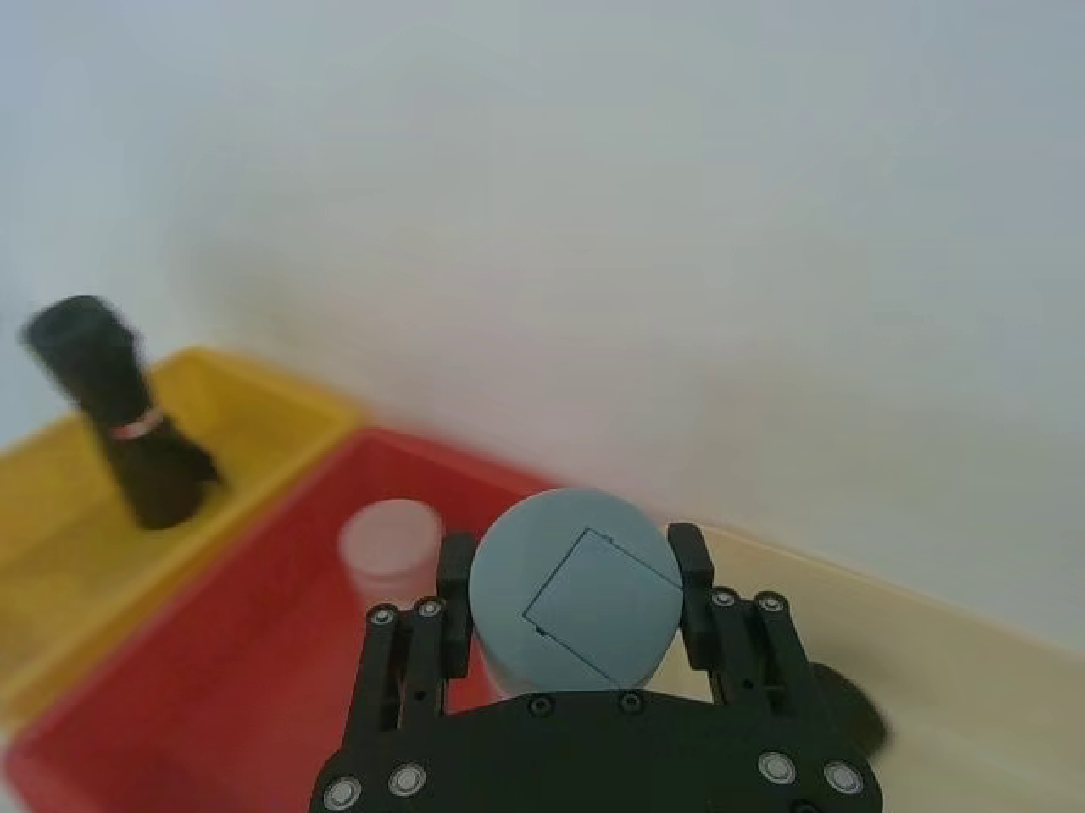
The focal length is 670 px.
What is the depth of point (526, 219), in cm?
31.3
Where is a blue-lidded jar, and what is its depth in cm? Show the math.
Pixel: (573, 583)
Opposite edges: (468, 594), (682, 585)
Size in pixels = sqrt((682 - 468)^2 + (594 - 585)^2) = 214 px
Real size ≈ 4.6 cm
Depth = focal length * real size / size in pixels = 670 * 4.6 / 214 = 14.4 cm
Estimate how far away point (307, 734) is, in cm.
34.3
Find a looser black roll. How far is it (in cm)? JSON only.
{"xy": [129, 432], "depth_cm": 40.0}
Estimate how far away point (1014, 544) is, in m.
0.270
